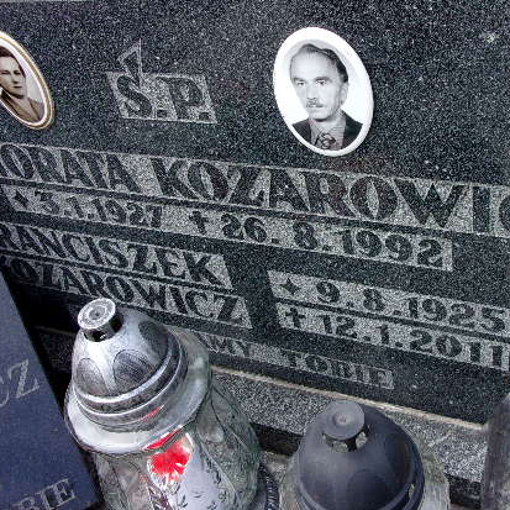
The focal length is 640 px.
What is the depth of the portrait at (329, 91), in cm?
53.6
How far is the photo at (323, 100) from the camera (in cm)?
53.6
